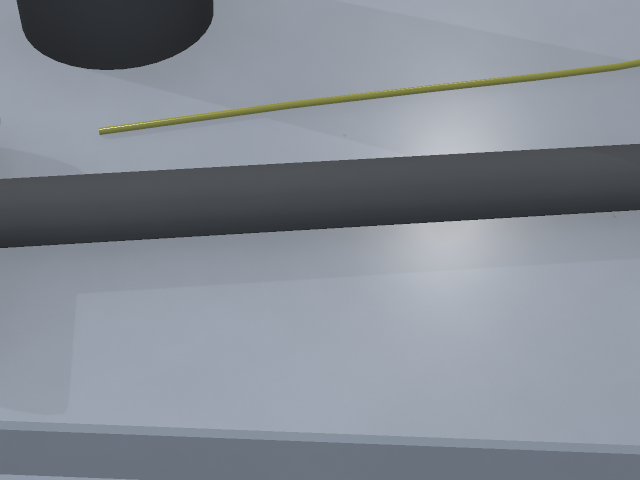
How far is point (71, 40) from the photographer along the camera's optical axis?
0.478 meters

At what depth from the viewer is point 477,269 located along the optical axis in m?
0.405

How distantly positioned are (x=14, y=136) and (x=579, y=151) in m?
0.224

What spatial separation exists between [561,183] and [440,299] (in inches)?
2.47

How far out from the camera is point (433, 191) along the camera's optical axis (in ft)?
1.325

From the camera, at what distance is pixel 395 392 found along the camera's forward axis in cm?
36.6

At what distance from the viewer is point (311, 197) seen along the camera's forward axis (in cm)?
40.0

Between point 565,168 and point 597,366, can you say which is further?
point 565,168

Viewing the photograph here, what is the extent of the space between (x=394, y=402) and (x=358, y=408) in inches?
0.47

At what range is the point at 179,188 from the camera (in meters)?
0.398

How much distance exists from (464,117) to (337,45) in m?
0.073

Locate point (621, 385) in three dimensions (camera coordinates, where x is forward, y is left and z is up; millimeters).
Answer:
(369, -99, -48)

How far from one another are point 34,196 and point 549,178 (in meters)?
0.184

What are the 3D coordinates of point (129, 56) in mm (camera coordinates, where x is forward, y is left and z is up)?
(483, 82, 79)

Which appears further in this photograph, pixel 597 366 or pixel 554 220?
pixel 554 220

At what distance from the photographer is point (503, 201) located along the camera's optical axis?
1.337ft

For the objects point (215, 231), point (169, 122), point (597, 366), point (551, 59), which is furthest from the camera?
point (551, 59)

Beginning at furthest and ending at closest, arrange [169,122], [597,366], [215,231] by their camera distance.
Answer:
1. [169,122]
2. [215,231]
3. [597,366]

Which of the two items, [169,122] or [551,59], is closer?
[169,122]

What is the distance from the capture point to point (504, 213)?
412mm

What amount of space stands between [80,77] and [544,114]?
7.81 inches

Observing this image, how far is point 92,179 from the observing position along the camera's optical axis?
0.399 meters

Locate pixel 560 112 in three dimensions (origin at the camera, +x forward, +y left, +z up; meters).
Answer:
(0.470, -0.101, 0.053)
